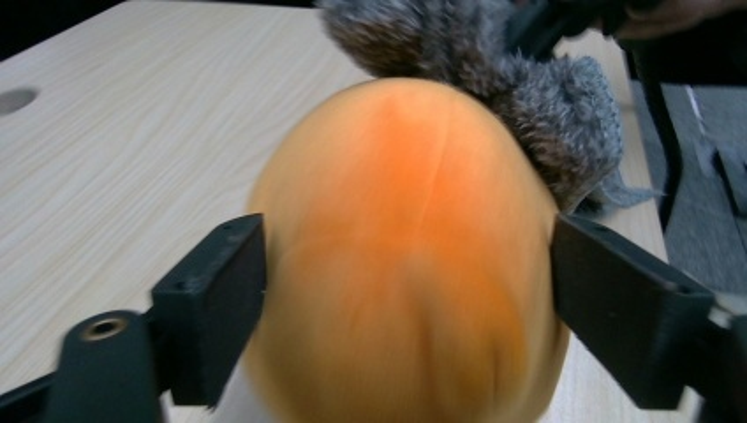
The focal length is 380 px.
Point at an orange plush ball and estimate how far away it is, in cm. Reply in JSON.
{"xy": [411, 332], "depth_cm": 8.0}
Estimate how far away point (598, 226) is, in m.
0.088
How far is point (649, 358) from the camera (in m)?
0.066
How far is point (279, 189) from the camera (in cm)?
9.8
